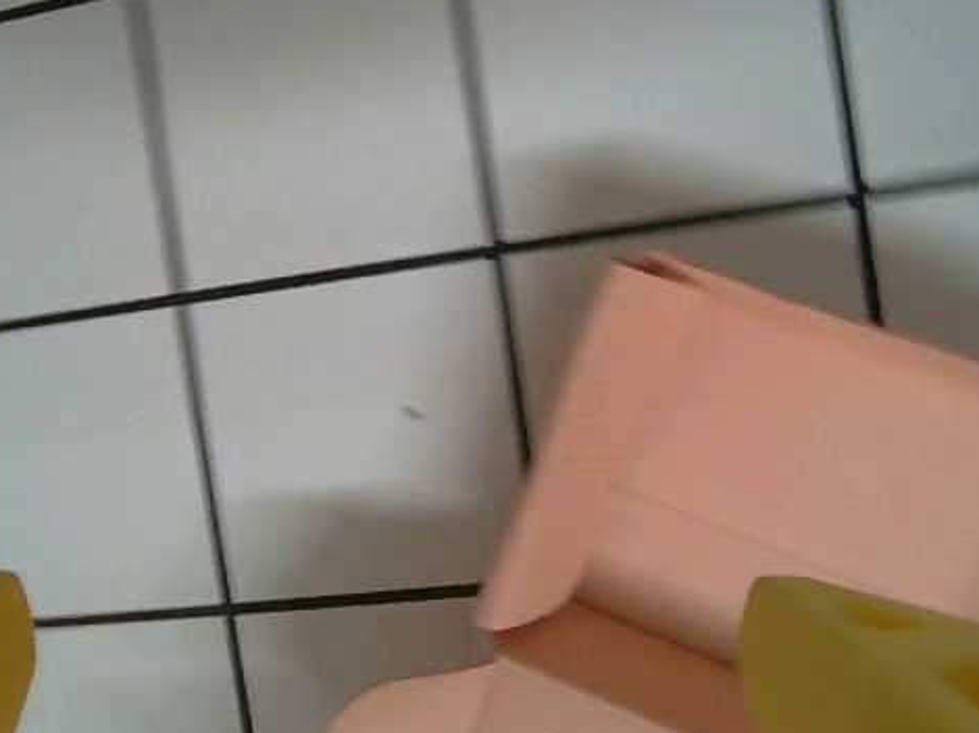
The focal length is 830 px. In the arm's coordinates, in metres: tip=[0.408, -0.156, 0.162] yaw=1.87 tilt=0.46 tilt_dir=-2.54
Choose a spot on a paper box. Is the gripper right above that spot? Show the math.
Paper box: at (740, 436)
Spot straight below the gripper: (456, 418)
Offset right in the image ≈ 0.081 m
Offset up in the image ≈ -0.003 m
Image right, in the arm's axes = (cos(yaw), sin(yaw)) = (cos(1.87), sin(1.87)) = (-0.295, 0.956)
Image up, in the arm's axes = (-sin(yaw), cos(yaw)) = (-0.956, -0.295)
Move = offset right · image right + offset up · image up = 0.081 · (-0.295, 0.956) + (-0.003) · (-0.956, -0.295) = (-0.021, 0.078) m
New position = tip + move = (0.408, -0.156) + (-0.021, 0.078) = (0.387, -0.078) m
Distance to move = √((-0.021)² + 0.078²) = 0.081 m
Lined up (within 0.02 m)? 0.081 ≥ 0.02, so no
